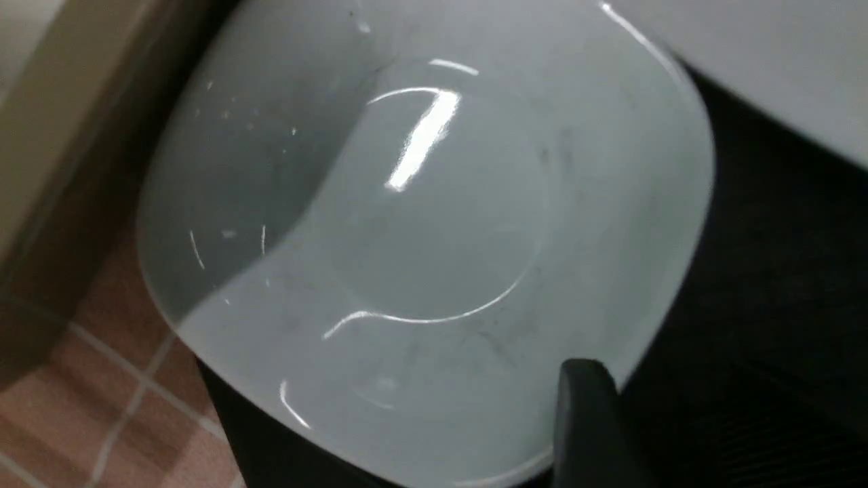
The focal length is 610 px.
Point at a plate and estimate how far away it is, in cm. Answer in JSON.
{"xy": [429, 185], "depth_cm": 16.4}
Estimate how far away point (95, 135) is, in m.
0.100
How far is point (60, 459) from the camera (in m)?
0.181
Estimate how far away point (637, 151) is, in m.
0.145
